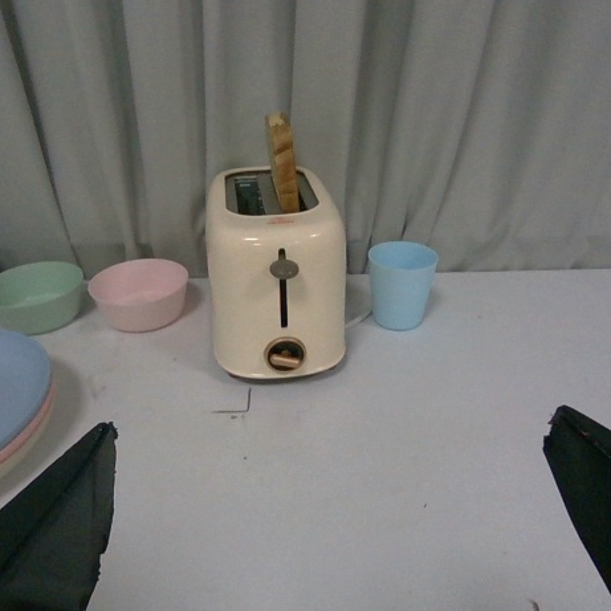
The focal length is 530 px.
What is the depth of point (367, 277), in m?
0.719
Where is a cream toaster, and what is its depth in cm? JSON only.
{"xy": [276, 264], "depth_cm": 44.1}
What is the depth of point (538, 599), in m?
0.331
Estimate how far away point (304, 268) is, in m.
0.461
